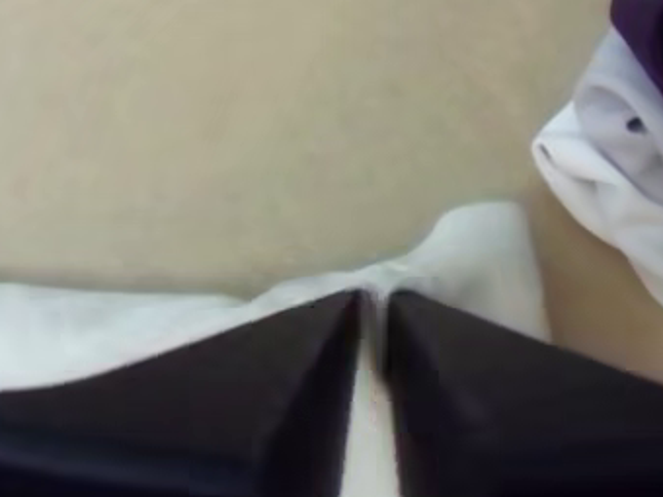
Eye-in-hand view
<question>How far back from the lens is point (x=453, y=94), in cm?</question>
<answer>The camera is 20.4 centimetres from point (x=453, y=94).</answer>
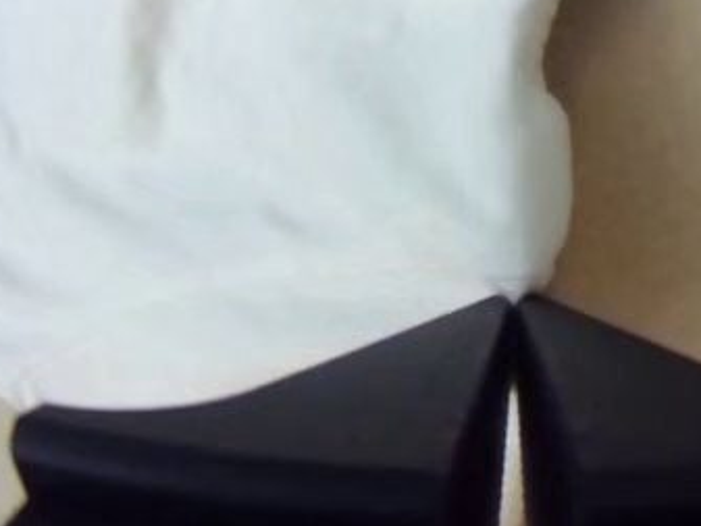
<question>How far back from the lens is point (x=242, y=198), in cm?</question>
<answer>The camera is 17.9 centimetres from point (x=242, y=198).</answer>
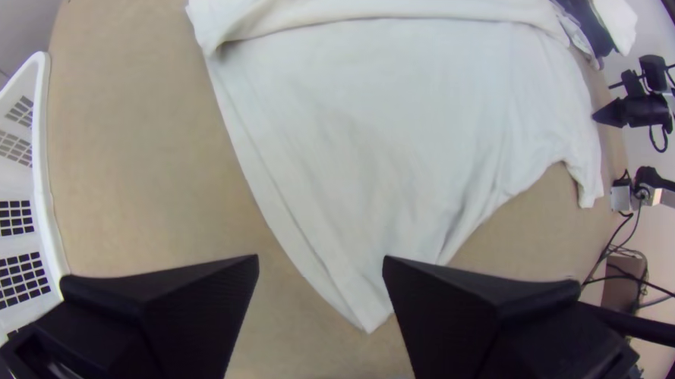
<question>How far back from the lens is the shirt located at (x=369, y=136), in cm?</question>
<answer>The camera is 21.6 centimetres from the shirt located at (x=369, y=136).</answer>
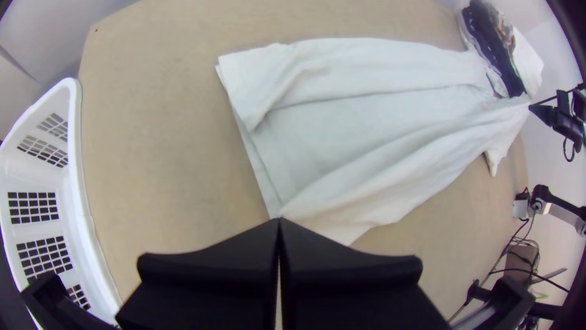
<question>How far back from the lens is the shirt located at (x=367, y=123), in cm?</question>
<answer>The camera is 24.3 centimetres from the shirt located at (x=367, y=123).</answer>
